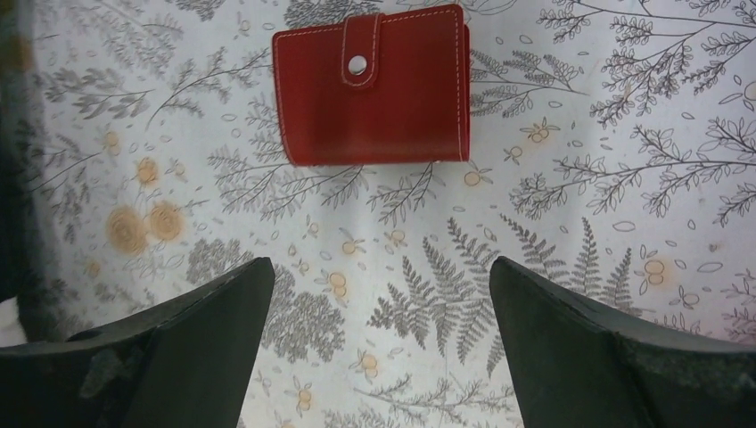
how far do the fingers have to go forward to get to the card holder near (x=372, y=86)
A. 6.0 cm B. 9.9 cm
B. 9.9 cm
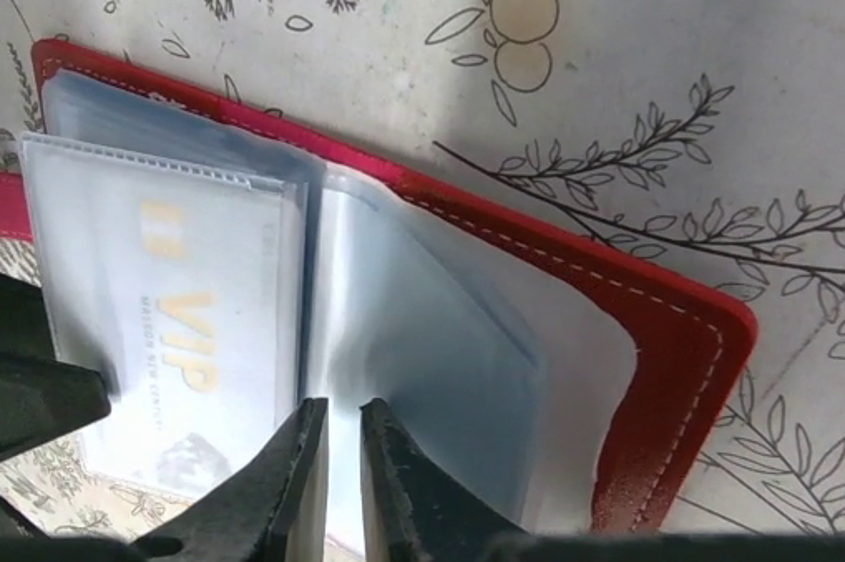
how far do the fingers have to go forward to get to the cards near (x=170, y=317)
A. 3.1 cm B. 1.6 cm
B. 1.6 cm
